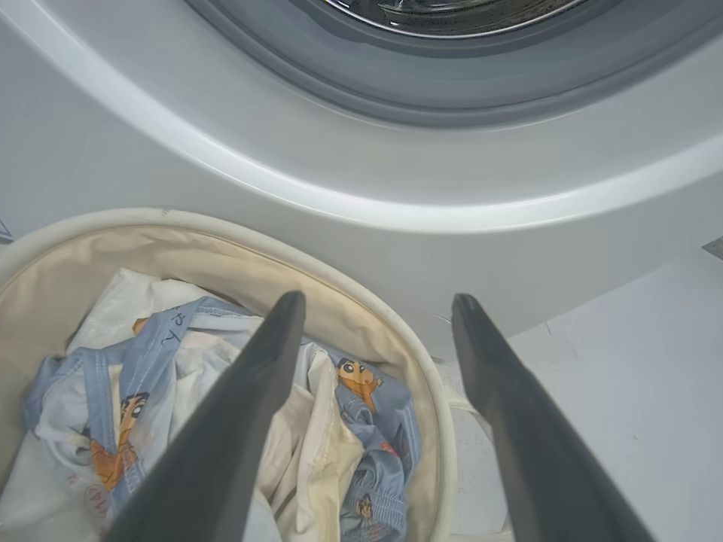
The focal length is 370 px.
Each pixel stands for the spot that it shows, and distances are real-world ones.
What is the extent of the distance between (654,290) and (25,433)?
1.20m

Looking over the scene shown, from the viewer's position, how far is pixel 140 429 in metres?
0.23

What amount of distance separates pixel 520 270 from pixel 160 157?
0.29 m

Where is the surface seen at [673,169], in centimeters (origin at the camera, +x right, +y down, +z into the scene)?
(19.8, -6.4, 21.7)

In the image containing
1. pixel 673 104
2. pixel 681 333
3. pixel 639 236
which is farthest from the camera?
pixel 681 333

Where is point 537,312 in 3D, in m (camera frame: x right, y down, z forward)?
(0.183, 0.043, 0.378)

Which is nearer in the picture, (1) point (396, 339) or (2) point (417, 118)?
(2) point (417, 118)

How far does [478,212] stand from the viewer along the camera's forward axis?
27.8 centimetres

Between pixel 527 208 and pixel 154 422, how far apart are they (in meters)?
0.28

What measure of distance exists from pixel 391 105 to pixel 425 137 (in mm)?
31

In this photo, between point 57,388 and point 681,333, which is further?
point 681,333

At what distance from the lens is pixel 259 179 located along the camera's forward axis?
27.2 cm

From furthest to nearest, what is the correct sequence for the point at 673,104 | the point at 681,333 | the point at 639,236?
the point at 681,333
the point at 639,236
the point at 673,104

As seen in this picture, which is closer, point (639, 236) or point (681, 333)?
point (639, 236)

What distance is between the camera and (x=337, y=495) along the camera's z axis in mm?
236

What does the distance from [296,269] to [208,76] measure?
5.66 inches

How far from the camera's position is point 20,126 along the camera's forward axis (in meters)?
0.25

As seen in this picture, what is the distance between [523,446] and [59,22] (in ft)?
0.94

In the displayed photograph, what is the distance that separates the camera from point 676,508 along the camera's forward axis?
609mm

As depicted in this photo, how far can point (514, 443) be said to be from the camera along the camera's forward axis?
0.222ft

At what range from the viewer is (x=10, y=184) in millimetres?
300

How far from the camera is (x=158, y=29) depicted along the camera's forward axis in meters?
0.20

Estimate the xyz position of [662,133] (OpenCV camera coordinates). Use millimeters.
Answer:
(180, -82, 205)
